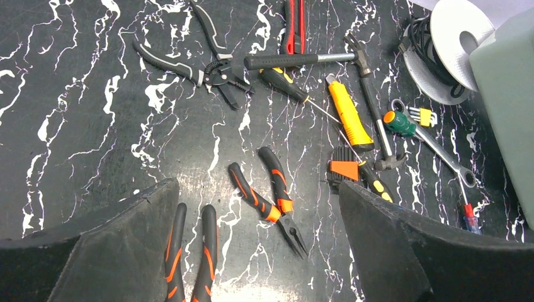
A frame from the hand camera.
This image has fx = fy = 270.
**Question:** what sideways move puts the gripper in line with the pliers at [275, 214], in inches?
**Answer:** With respect to the gripper tips, the lateral displacement of the pliers at [275, 214] is 0.8 inches to the right.

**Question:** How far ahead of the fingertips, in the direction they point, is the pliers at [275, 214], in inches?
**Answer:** Depth-wise, along the approach, the pliers at [275, 214] lies in front of the fingers by 3.4 inches.

